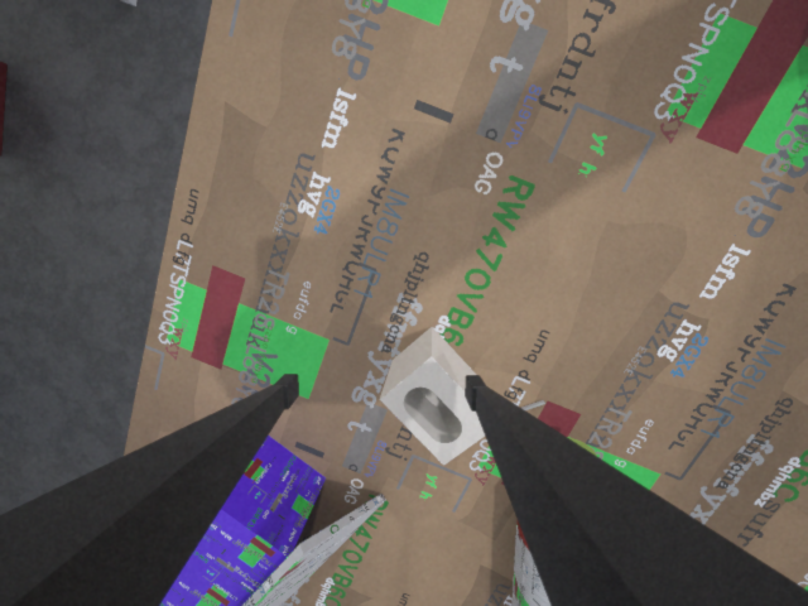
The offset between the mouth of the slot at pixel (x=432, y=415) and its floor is 4.2 cm.
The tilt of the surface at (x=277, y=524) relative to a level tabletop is 90 deg.
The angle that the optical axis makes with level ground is 77 deg.
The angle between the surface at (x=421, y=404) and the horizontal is 90 deg.
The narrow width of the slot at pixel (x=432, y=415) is 2.2 cm.
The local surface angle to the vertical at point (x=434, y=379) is 90 deg.
